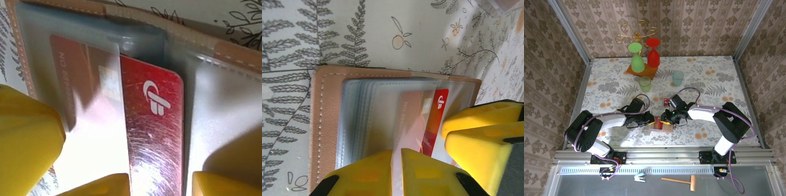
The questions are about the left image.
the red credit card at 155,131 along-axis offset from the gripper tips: 1.0 cm
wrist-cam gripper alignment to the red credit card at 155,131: 0.2 cm to the left; 1.3 cm up
